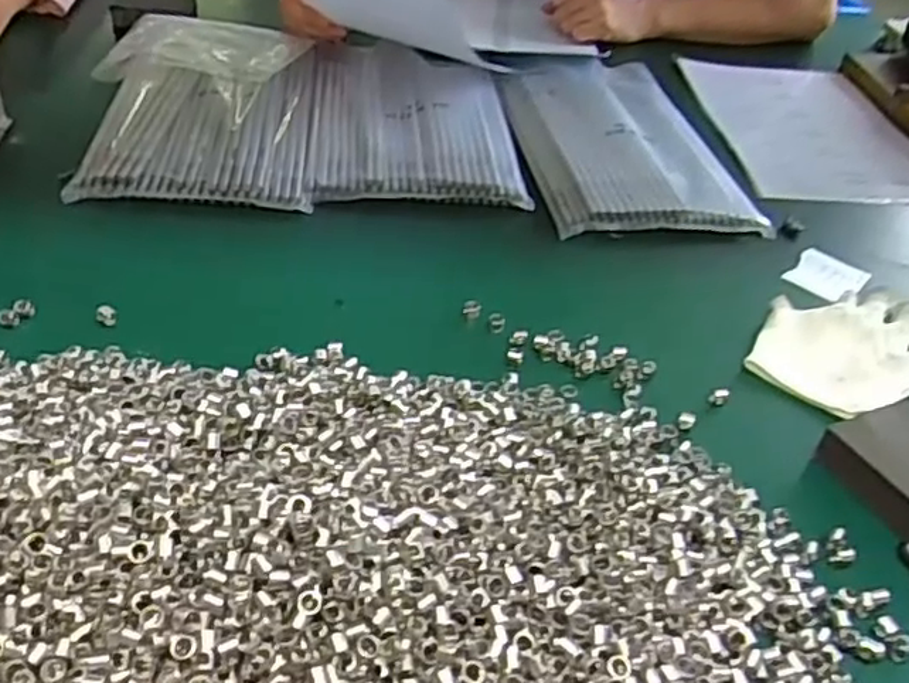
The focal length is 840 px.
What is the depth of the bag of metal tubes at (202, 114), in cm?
76.8
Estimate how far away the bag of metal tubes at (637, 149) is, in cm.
80.0
